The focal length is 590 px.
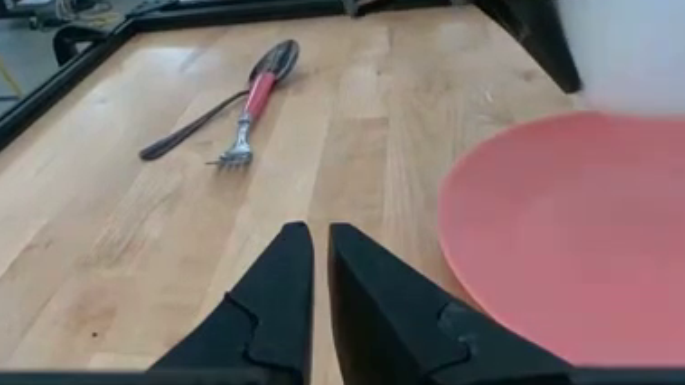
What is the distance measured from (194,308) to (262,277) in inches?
10.02

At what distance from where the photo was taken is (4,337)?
311 millimetres

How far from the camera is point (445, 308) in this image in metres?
0.07

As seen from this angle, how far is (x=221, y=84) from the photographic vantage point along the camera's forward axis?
585mm

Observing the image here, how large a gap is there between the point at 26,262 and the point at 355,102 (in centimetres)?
29.4

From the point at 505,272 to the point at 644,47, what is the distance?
0.13 m

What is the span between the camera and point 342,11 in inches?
28.67

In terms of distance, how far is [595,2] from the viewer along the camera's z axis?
26.3cm

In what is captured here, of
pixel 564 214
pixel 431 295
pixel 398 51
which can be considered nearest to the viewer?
pixel 431 295

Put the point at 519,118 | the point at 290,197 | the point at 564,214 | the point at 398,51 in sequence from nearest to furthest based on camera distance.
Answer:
the point at 564,214 < the point at 290,197 < the point at 519,118 < the point at 398,51

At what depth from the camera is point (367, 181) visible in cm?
40.9

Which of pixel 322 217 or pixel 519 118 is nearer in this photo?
pixel 322 217

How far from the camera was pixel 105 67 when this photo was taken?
0.67 metres

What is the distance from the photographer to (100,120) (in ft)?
1.78

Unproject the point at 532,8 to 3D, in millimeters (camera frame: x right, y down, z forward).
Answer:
(89, -88, 285)

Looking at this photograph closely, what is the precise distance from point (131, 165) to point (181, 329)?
0.654ft

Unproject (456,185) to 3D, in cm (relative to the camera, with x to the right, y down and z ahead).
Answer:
(6.7, -0.5, 36.4)

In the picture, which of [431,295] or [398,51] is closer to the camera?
[431,295]

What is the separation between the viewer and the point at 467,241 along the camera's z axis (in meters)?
0.33

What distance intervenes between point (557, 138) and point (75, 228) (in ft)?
1.10

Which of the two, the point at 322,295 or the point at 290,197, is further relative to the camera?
the point at 290,197

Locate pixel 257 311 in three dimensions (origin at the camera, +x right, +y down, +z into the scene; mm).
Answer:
(-10, 14, 70)

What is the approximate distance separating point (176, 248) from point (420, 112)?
0.23 metres
